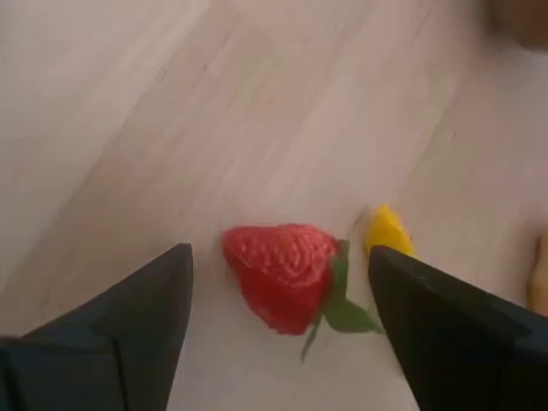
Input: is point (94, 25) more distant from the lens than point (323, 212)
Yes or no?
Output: no
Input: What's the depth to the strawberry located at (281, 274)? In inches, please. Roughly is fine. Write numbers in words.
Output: four inches
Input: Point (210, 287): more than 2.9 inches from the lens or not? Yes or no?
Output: yes
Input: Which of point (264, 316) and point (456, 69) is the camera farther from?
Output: point (456, 69)
